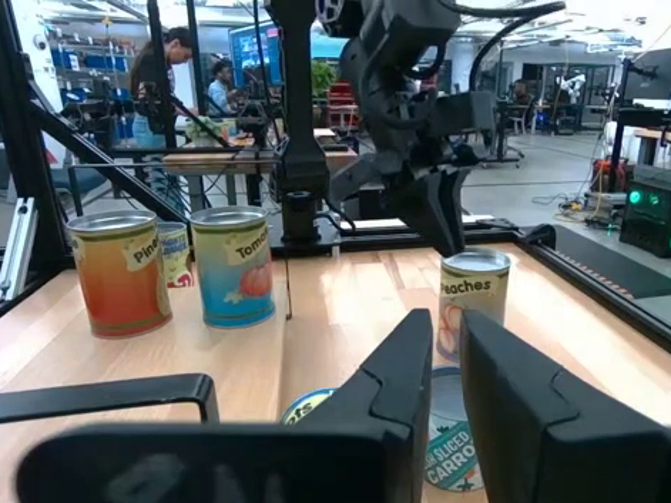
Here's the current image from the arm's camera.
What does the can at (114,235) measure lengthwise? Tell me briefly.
About 0.110 m.
